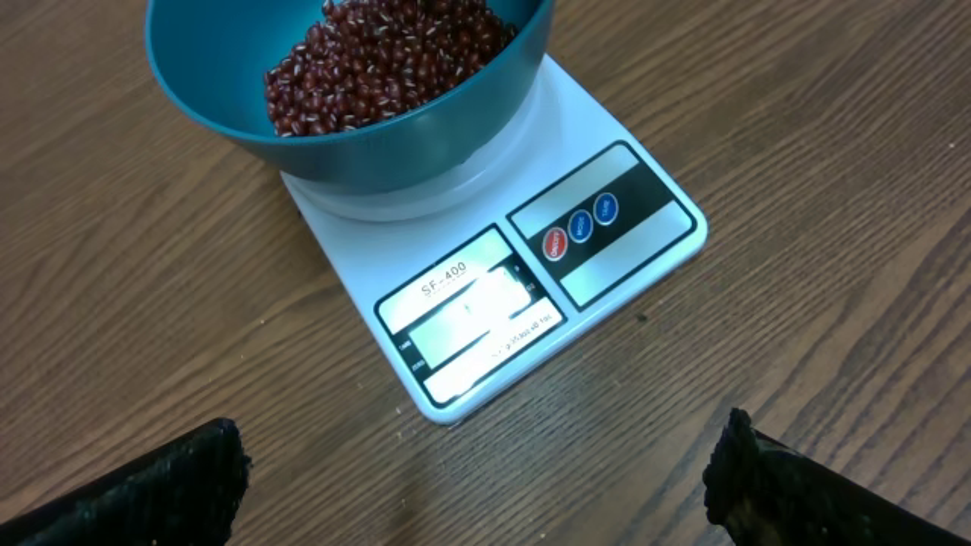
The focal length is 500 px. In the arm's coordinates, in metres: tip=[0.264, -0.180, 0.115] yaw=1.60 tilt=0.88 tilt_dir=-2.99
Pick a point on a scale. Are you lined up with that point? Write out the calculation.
Scale: at (490, 258)
Spot straight below the gripper: (528, 472)
Error right in the image ~ -0.012 m
Error up in the image ~ 0.089 m
Image right, in the arm's axes = (cos(yaw), sin(yaw)) = (cos(1.60), sin(1.60)) = (-0.029, 1.000)
Image up, in the arm's axes = (-sin(yaw), cos(yaw)) = (-1.000, -0.029)
Move = error right * image right + error up * image up = -0.012 * (-0.029, 1.000) + 0.089 * (-1.000, -0.029) = (-0.089, -0.015) m
New position = tip + move = (0.264, -0.180) + (-0.089, -0.015) = (0.175, -0.195) m
Length of the move = sqrt((-0.089)**2 + (-0.015)**2) = 0.090 m
Lined up (within 0.02 m)? 0.090 >= 0.02, so no
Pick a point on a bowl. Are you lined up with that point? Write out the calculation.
Bowl: at (217, 40)
Spot straight below the gripper: (528, 472)
Error right in the image ~ -0.131 m
Error up in the image ~ 0.180 m
Image right, in the arm's axes = (cos(yaw), sin(yaw)) = (cos(1.60), sin(1.60)) = (-0.029, 1.000)
Image up, in the arm's axes = (-sin(yaw), cos(yaw)) = (-1.000, -0.029)
Move = error right * image right + error up * image up = -0.131 * (-0.029, 1.000) + 0.180 * (-1.000, -0.029) = (-0.176, -0.136) m
New position = tip + move = (0.264, -0.180) + (-0.176, -0.136) = (0.088, -0.316) m
Length of the move = sqrt((-0.176)**2 + (-0.136)**2) = 0.222 m
Lined up (within 0.02 m)? 0.222 >= 0.02, so no
